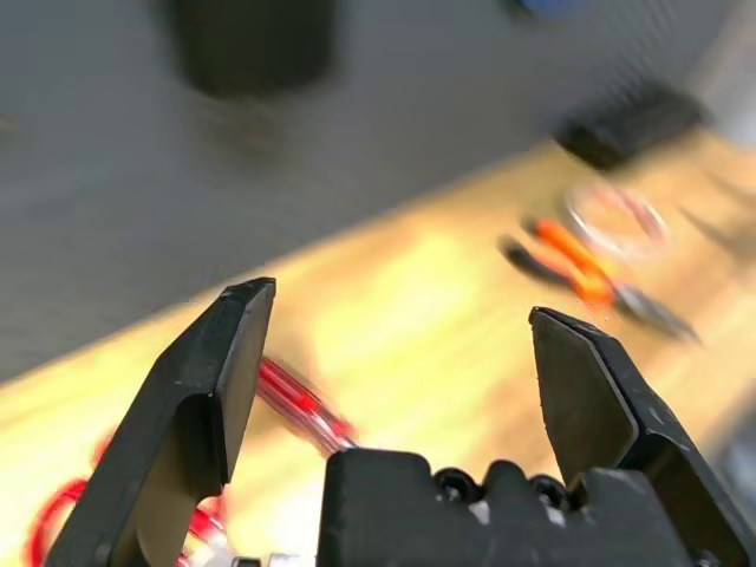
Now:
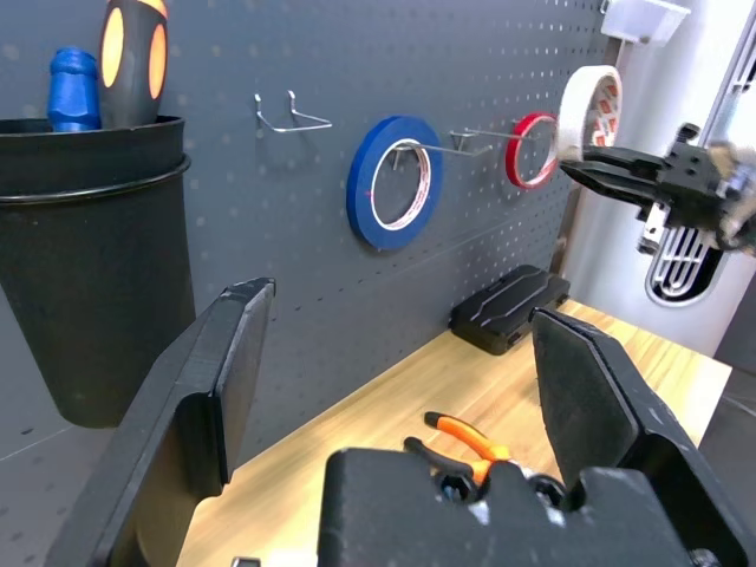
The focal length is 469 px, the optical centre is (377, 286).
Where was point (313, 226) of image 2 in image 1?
out of view
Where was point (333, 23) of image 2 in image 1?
out of view
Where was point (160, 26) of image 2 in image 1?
out of view
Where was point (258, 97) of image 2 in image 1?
out of view
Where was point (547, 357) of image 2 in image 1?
on the gripper
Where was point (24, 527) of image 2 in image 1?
[92, 252]
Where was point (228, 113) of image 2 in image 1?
out of view
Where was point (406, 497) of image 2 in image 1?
on the gripper
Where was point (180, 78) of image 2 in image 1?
out of view
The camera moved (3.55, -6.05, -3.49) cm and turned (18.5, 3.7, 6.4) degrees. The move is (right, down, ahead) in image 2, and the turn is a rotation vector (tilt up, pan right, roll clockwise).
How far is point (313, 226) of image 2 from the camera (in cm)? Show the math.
In image 1: out of view, so can't triangulate
Depth by eye ≈ 35.7 cm
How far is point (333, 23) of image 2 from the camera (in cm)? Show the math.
In image 1: out of view, so can't triangulate
Depth by eye ≈ 31.6 cm
